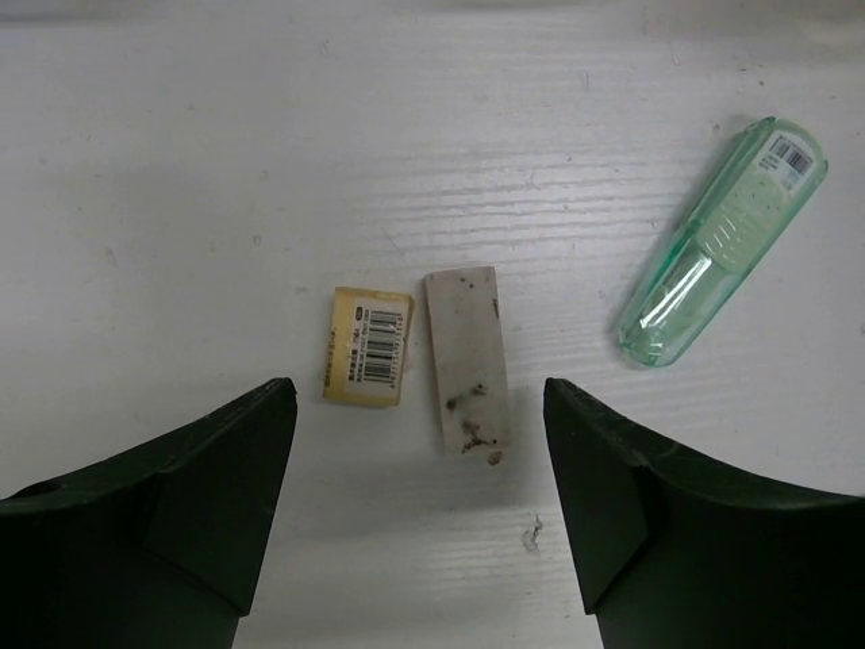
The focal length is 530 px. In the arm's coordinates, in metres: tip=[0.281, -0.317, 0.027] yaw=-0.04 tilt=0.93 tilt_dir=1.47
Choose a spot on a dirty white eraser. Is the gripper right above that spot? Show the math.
Dirty white eraser: pixel (461, 296)
Spot straight below the gripper: (414, 386)
Error right in the picture ≈ 0.013 m
Error up in the picture ≈ 0.027 m
Picture right, in the arm's axes = (cos(yaw), sin(yaw)) = (cos(-0.04), sin(-0.04)) = (0.999, -0.040)
Picture up, in the arm's axes = (-sin(yaw), cos(yaw)) = (0.040, 0.999)
Move = error right × picture right + error up × picture up = 0.013 × (0.999, -0.040) + 0.027 × (0.040, 0.999) = (0.014, 0.026) m
Goal = tip + move = (0.281, -0.317) + (0.014, 0.026) = (0.295, -0.291) m
Length of the move = √(0.014² + 0.026²) = 0.030 m
Lined up (within 0.02 m)? 0.030 ≥ 0.02, so no
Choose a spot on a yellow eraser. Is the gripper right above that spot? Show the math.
Yellow eraser: pixel (371, 323)
Spot straight below the gripper: (414, 386)
Error right in the picture ≈ -0.013 m
Error up in the picture ≈ 0.019 m
Picture right, in the arm's axes = (cos(yaw), sin(yaw)) = (cos(-0.04), sin(-0.04)) = (0.999, -0.040)
Picture up, in the arm's axes = (-sin(yaw), cos(yaw)) = (0.040, 0.999)
Move = error right × picture right + error up × picture up = -0.013 × (0.999, -0.040) + 0.019 × (0.040, 0.999) = (-0.012, 0.020) m
Goal = tip + move = (0.281, -0.317) + (-0.012, 0.020) = (0.269, -0.297) m
Length of the move = √((-0.012)² + 0.020²) = 0.023 m
Lined up (within 0.02 m)? 0.023 ≥ 0.02, so no
